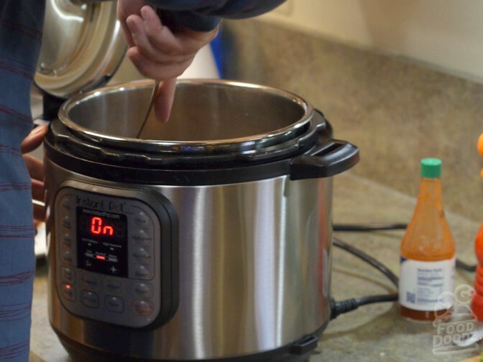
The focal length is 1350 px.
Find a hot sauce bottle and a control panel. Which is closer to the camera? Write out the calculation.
Hot sauce bottle: pixel (427, 252), depth ≈ 140.1 cm
Control panel: pixel (115, 254), depth ≈ 122.6 cm
Compare the depths: 122.6 < 140.1
Closer to the camera: control panel
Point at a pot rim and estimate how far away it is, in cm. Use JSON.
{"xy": [190, 145], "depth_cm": 119.2}
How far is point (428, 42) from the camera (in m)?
1.700
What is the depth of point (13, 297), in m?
1.146
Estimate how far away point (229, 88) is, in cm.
139.2
